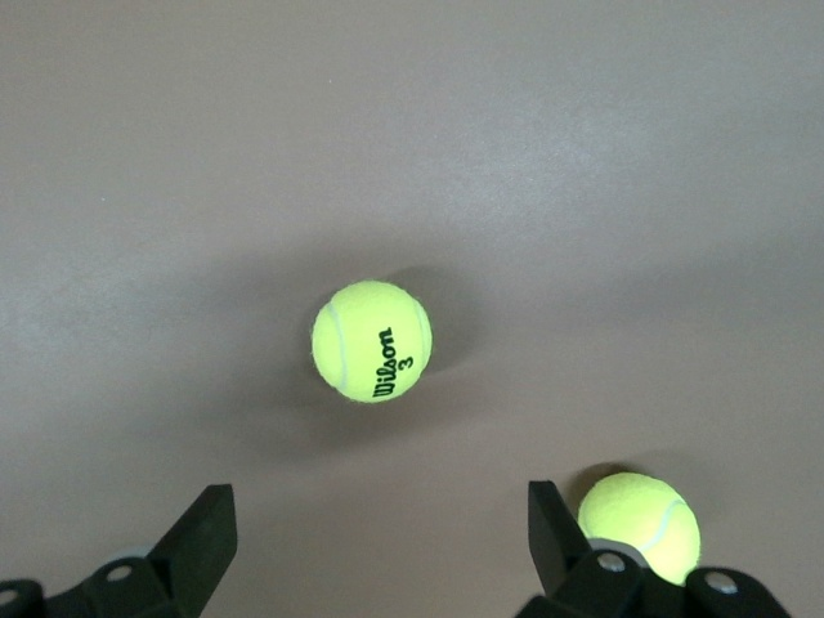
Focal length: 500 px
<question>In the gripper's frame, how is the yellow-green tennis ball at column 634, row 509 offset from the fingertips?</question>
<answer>Right by 0.139 meters, down by 0.069 meters, forward by 0.114 meters</answer>
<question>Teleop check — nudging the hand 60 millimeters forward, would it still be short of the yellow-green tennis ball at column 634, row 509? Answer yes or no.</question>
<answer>Yes</answer>
